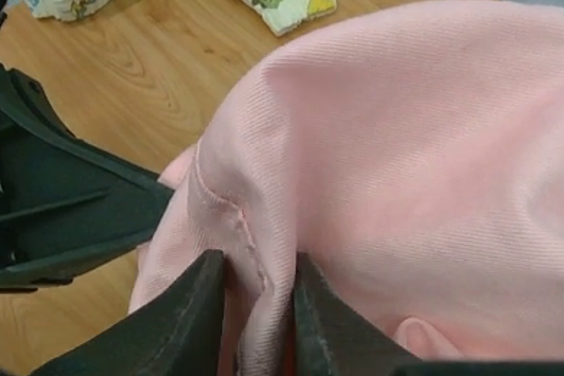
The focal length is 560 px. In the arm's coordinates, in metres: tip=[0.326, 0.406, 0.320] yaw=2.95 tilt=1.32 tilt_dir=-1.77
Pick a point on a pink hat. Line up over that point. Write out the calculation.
Pink hat: at (496, 173)
Going straight down, the gripper lands at: (255, 265)
Gap right in the picture ≈ 0.068 m
Gap up in the picture ≈ 0.026 m
Picture right, in the arm's axes = (cos(yaw), sin(yaw)) = (cos(2.95), sin(2.95)) = (-0.982, 0.190)
Picture up, in the arm's axes = (-sin(yaw), cos(yaw)) = (-0.190, -0.982)
Move = gap right × picture right + gap up × picture up = 0.068 × (-0.982, 0.190) + 0.026 × (-0.190, -0.982) = (-0.072, -0.013) m
Target = tip + move = (0.326, 0.406) + (-0.072, -0.013) = (0.254, 0.393) m
Length of the move = √((-0.072)² + (-0.013)²) = 0.073 m
Lined up to begin with (within 0.02 m)? 0.073 ≥ 0.02, so no
